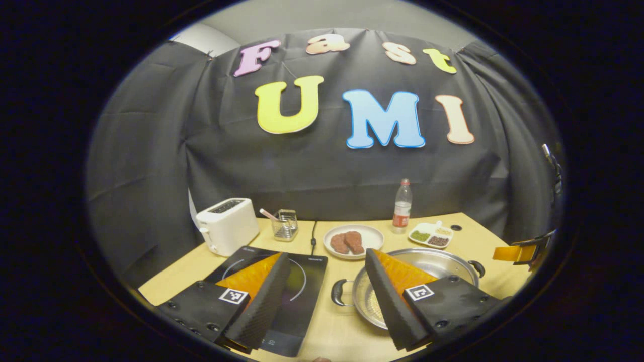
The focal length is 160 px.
more distant of pixel <286, 218> / pixel <324, 240>	pixel <286, 218>
more distant of pixel <431, 223> / pixel <226, 276>	pixel <431, 223>
pixel <286, 218> → pixel <415, 138> length	706 mm
viewer distance to pixel <415, 138>	629 mm
sensor-to-pixel <399, 109> distance	621 mm
pixel <452, 147> depth	580 mm
point-to-point distance pixel <399, 109>–pixel <324, 240>	720 mm
